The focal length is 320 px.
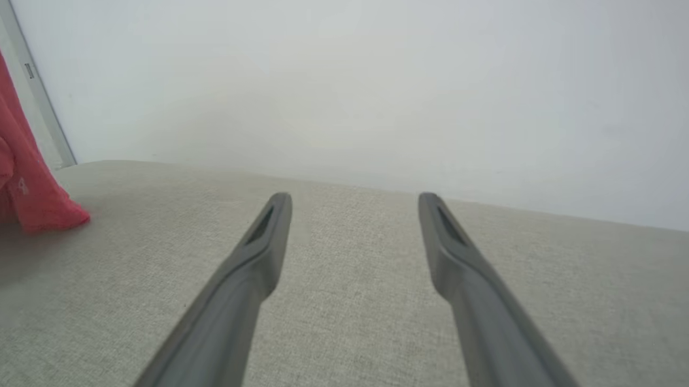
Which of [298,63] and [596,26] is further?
[298,63]

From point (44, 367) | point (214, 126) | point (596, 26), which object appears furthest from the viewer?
point (214, 126)

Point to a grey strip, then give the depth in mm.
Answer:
(33, 75), 774 mm

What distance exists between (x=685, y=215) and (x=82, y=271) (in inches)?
30.05

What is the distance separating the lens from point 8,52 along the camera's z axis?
0.72 meters

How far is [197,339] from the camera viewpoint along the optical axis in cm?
6.2

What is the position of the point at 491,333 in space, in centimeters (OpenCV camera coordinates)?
(2.9, 2.8, 6.3)

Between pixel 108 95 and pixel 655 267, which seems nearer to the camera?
pixel 655 267

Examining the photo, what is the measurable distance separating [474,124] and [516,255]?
26.0 centimetres

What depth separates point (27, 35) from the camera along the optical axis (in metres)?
0.75

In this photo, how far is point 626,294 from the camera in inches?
9.70

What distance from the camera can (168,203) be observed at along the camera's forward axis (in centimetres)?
40.2

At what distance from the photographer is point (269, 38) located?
542 millimetres

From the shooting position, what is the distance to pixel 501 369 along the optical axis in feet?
0.19

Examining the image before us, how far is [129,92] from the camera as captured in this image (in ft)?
2.33

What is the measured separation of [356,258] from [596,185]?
41.5cm

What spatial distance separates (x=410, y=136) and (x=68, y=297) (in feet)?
1.55

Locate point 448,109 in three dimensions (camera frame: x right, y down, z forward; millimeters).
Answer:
(164, -132, 493)
